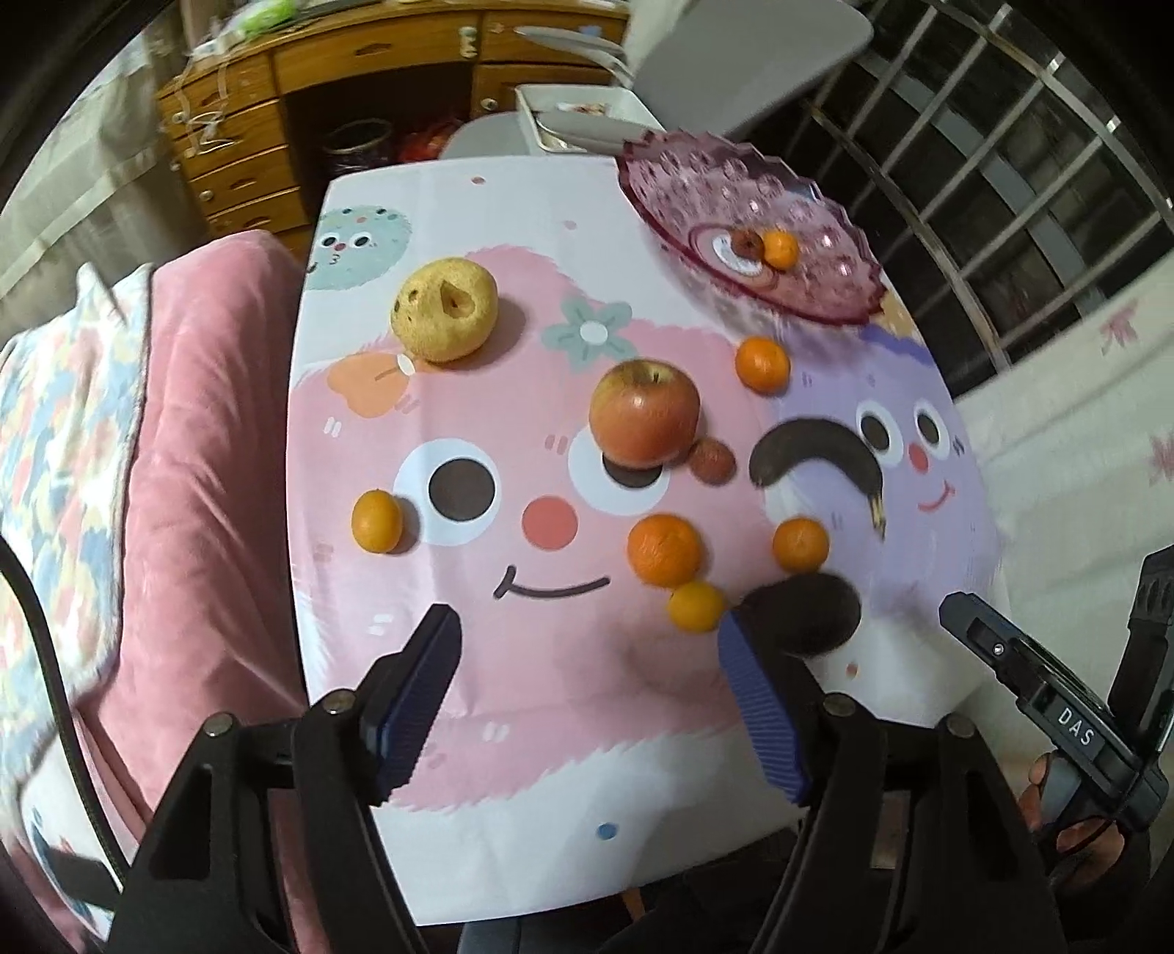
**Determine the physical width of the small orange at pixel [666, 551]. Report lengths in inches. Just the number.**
1.7

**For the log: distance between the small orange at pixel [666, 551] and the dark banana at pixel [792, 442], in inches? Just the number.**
5.4

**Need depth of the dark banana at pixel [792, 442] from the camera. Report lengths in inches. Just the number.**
11.8

